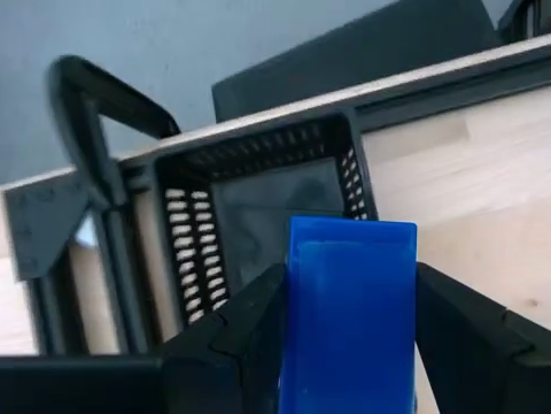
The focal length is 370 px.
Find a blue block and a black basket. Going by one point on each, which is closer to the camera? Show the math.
Blue block: pixel (351, 268), depth ≈ 9.4 cm
Black basket: pixel (280, 170), depth ≈ 23.8 cm
Depths: 9.4 < 23.8
Answer: blue block
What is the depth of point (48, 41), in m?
1.18
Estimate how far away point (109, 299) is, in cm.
23.1
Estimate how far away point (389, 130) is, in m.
0.23
